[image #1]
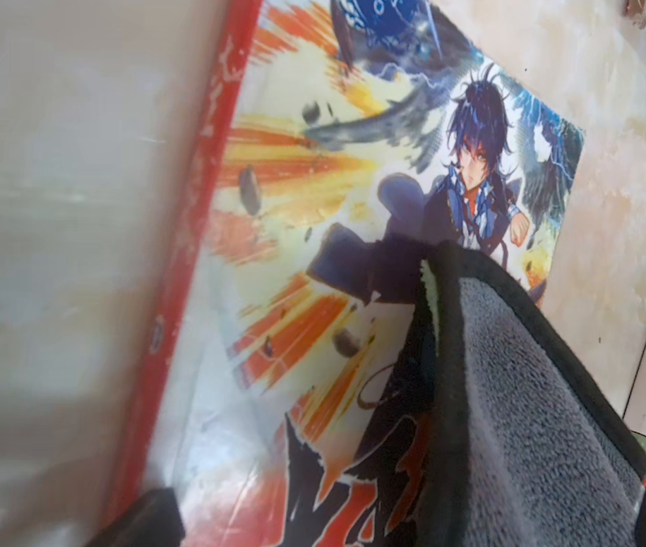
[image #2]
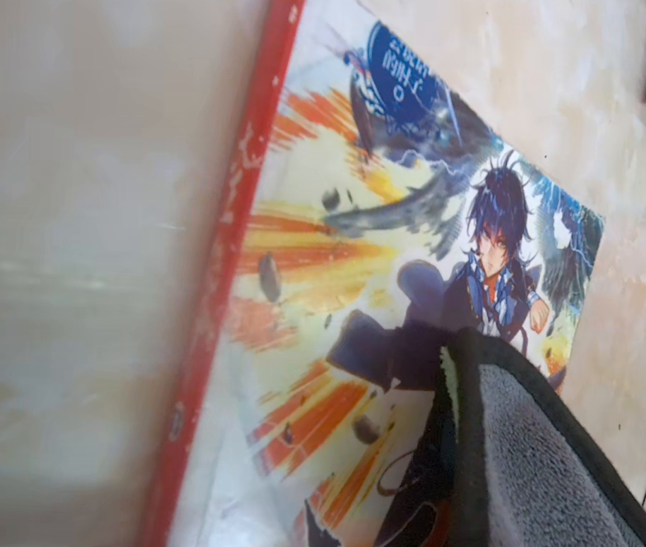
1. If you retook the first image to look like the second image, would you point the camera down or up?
up
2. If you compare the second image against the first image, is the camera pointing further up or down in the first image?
down
